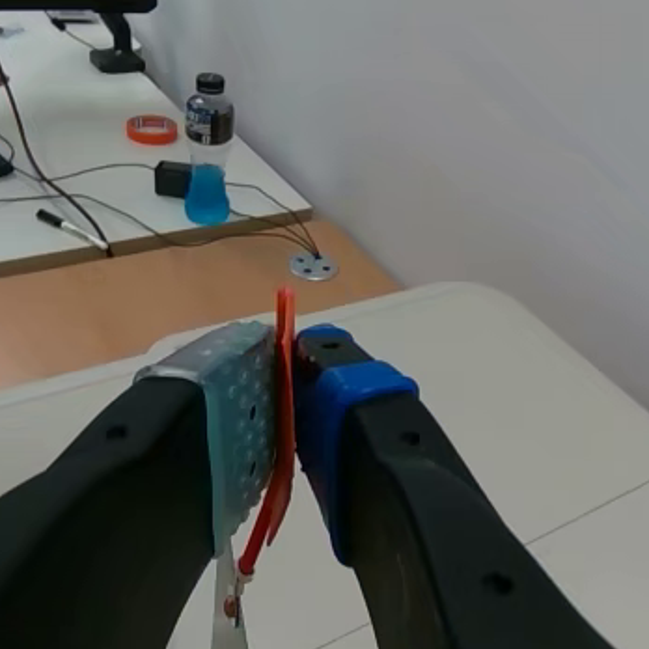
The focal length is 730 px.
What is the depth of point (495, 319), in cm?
67.9
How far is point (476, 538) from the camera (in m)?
0.072
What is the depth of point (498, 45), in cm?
81.8
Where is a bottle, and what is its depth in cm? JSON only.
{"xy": [209, 109], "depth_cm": 100.9}
